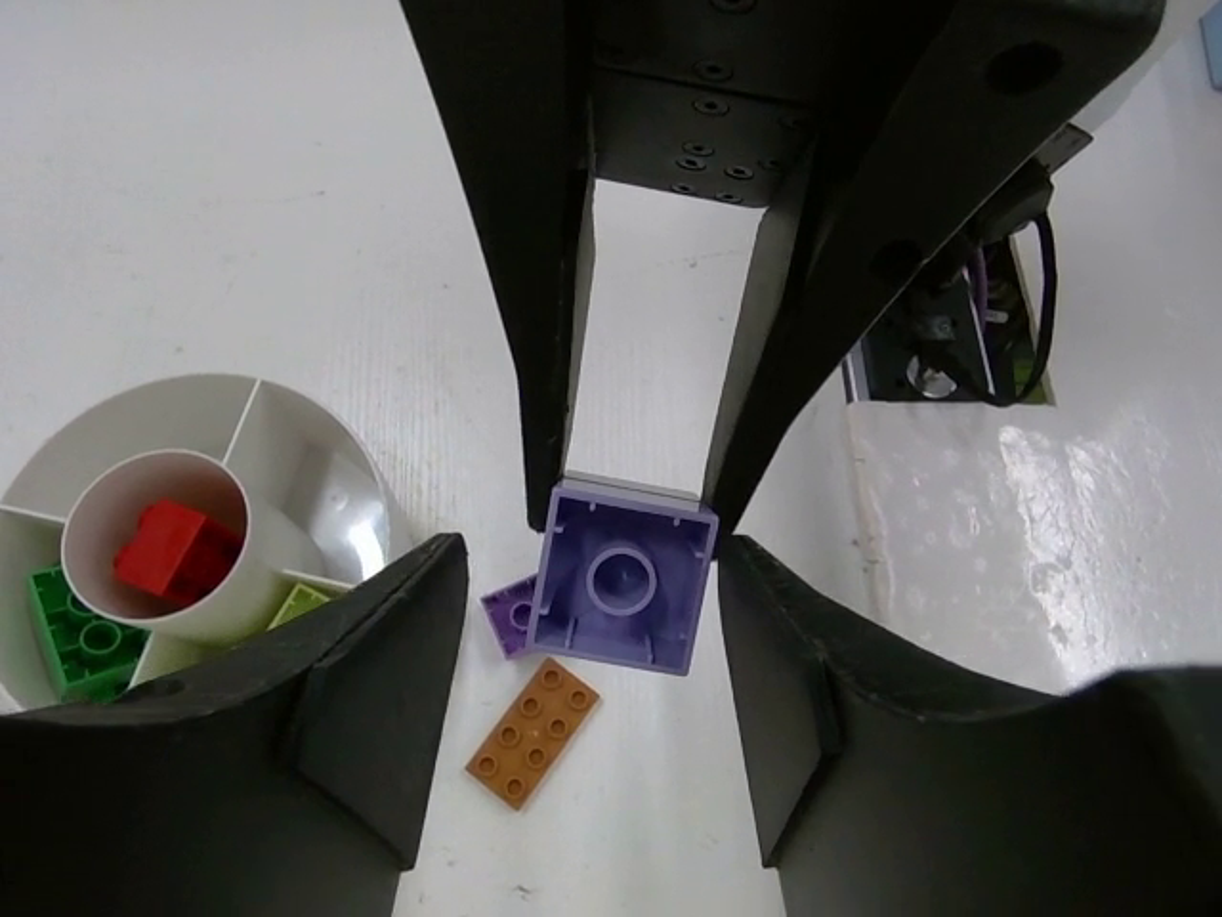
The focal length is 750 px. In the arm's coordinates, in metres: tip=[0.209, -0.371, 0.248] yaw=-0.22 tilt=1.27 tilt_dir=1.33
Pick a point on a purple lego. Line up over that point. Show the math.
Purple lego: at (625, 549)
Where the gripper would land: (587, 550)
Error right in the image ≈ 0.007 m
Error up in the image ≈ -0.001 m
Image right, in the arm's axes = (cos(yaw), sin(yaw)) = (cos(-0.22), sin(-0.22)) = (0.976, -0.218)
Image up, in the arm's axes = (-sin(yaw), cos(yaw)) = (0.218, 0.976)
Move = error right * image right + error up * image up = 0.007 * (0.976, -0.218) + (-0.001) * (0.218, 0.976) = (0.007, -0.003) m
Target = tip + move = (0.209, -0.371) + (0.007, -0.003) = (0.216, -0.374) m
Length of the move = sqrt(0.007^2 + (-0.003)^2) = 0.008 m
Lined up already (within 0.02 m)? 0.008 < 0.02, so yes
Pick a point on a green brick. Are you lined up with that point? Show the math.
Green brick: at (90, 654)
Where the gripper would land: (587, 550)
Error right in the image ≈ -0.182 m
Error up in the image ≈ -0.001 m
Image right, in the arm's axes = (cos(yaw), sin(yaw)) = (cos(-0.22), sin(-0.22)) = (0.976, -0.218)
Image up, in the arm's axes = (-sin(yaw), cos(yaw)) = (0.218, 0.976)
Move = error right * image right + error up * image up = -0.182 * (0.976, -0.218) + (-0.001) * (0.218, 0.976) = (-0.178, 0.039) m
Target = tip + move = (0.209, -0.371) + (-0.178, 0.039) = (0.031, -0.332) m
Length of the move = sqrt((-0.178)^2 + 0.039^2) = 0.182 m
Lined up (within 0.02 m)? 0.182 >= 0.02, so no
